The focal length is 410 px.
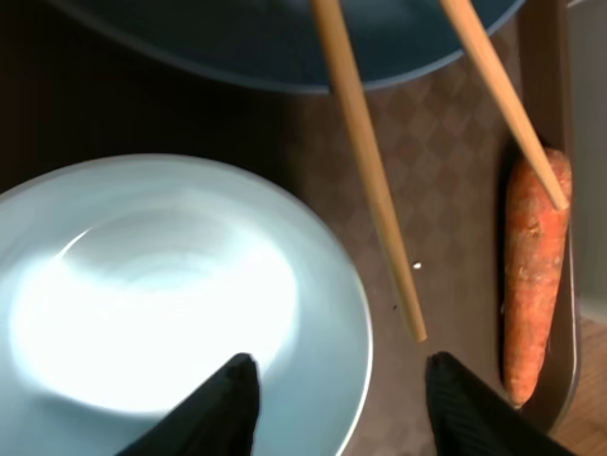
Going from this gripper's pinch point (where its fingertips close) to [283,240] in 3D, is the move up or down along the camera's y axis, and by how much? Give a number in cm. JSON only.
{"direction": "up", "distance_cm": 3.0}

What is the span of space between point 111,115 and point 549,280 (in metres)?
0.189

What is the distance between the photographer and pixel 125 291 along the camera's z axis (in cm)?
14.9

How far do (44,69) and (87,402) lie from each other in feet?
0.367

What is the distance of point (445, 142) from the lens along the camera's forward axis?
17.8 centimetres

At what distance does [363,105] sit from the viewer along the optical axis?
0.102 meters

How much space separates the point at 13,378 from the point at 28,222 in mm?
52

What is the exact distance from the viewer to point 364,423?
0.189 metres

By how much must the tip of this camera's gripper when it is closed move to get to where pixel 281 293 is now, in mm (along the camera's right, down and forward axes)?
(-15, -9, 65)

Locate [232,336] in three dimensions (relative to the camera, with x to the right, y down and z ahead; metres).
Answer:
(-0.027, 0.042, 0.162)

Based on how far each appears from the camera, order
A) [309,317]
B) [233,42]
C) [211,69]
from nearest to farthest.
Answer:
[211,69]
[233,42]
[309,317]

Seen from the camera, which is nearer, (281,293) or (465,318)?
(281,293)

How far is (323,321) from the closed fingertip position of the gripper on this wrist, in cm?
5.2

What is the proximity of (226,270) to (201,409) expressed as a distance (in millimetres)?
90

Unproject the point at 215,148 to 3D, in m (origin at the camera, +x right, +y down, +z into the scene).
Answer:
(-0.031, -0.029, 0.152)

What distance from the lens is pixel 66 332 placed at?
14.5 centimetres

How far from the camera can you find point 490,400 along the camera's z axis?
0.223ft

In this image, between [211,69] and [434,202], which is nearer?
[211,69]

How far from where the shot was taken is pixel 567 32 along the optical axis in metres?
0.173

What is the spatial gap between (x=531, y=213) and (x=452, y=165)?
0.133 ft

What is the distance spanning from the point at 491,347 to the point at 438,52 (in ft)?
0.497

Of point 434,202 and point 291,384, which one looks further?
point 434,202

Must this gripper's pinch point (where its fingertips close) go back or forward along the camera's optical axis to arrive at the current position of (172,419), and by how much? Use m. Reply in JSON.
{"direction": "back", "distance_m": 0.028}

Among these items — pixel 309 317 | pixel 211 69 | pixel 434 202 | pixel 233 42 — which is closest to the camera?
pixel 211 69

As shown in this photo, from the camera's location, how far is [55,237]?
13.5cm

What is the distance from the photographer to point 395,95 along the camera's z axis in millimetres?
168

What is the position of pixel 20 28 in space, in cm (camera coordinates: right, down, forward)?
(-8.5, -6.0, 13.1)
